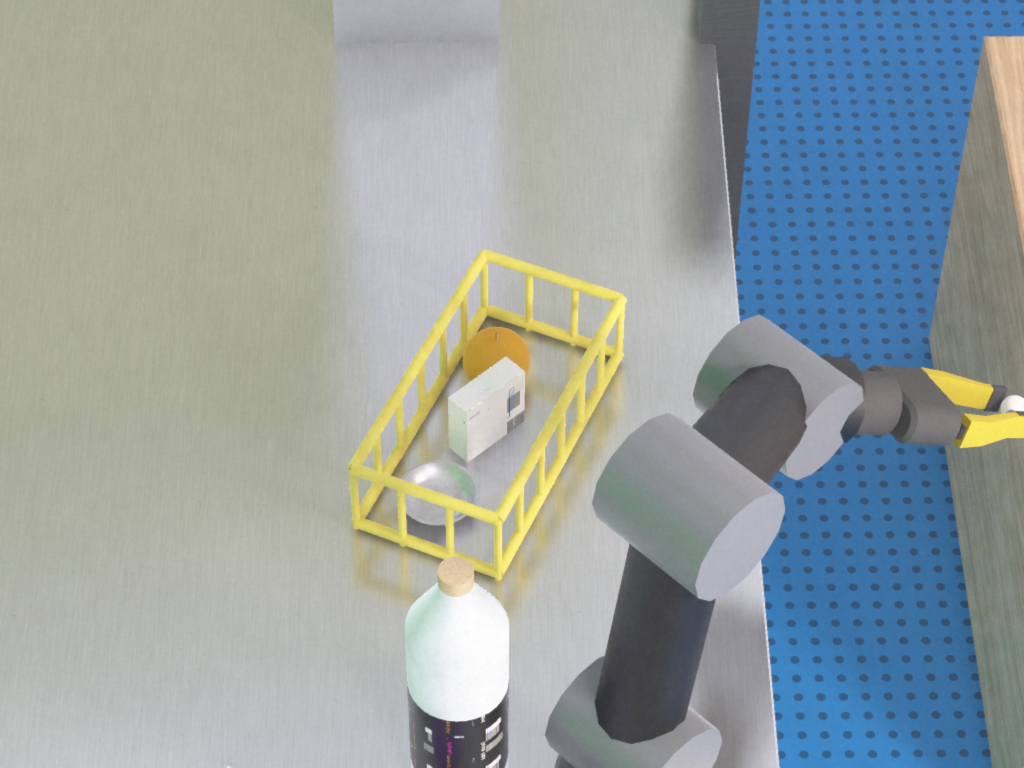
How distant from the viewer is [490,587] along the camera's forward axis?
2.620m

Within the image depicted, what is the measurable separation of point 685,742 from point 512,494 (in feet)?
1.136

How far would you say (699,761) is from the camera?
2.380m

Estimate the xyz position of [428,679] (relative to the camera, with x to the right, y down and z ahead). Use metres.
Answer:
(-0.070, 0.249, 2.301)

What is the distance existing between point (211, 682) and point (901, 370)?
710 millimetres

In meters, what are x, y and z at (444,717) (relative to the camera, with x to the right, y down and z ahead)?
(-0.058, 0.285, 2.335)

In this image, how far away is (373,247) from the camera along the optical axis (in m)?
2.909

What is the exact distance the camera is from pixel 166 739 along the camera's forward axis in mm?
2507

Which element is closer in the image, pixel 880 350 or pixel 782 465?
pixel 782 465

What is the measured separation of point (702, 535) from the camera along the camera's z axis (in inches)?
83.97

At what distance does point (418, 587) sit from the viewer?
2.619m

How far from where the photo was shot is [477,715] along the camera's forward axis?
2336mm

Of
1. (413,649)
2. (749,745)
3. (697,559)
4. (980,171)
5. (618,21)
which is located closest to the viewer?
(697,559)

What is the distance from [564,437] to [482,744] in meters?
0.412

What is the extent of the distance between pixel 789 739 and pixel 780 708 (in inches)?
1.88

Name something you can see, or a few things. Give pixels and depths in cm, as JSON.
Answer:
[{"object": "bowl", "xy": [443, 483], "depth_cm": 269.6}, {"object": "bottle", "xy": [457, 673], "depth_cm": 228.2}]

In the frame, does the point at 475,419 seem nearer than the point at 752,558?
No

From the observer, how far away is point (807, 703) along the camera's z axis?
352.1cm
